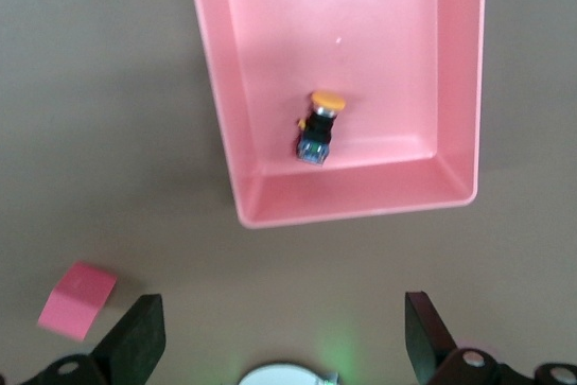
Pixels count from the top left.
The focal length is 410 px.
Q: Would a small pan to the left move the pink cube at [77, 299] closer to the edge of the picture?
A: no
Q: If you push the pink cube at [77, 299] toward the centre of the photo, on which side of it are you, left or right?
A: left
